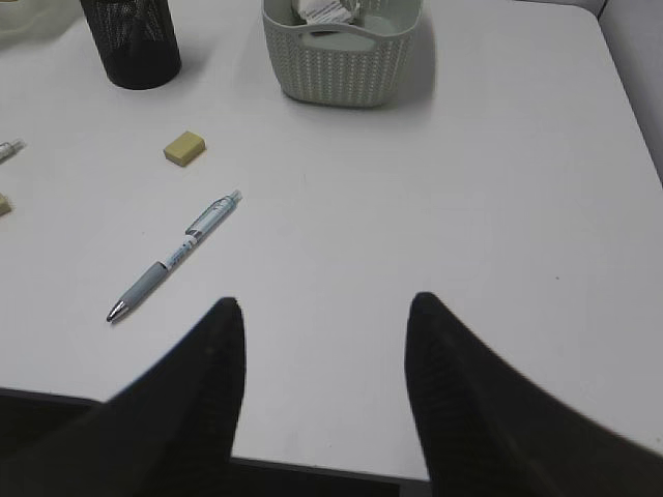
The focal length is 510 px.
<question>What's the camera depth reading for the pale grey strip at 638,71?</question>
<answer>Roughly 56.2cm from the viewpoint.</answer>
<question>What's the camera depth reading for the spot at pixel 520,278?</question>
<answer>Roughly 40.0cm from the viewpoint.</answer>
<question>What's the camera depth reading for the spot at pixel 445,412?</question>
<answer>Roughly 9.1cm from the viewpoint.</answer>
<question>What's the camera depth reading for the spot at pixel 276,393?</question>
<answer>Roughly 33.8cm from the viewpoint.</answer>
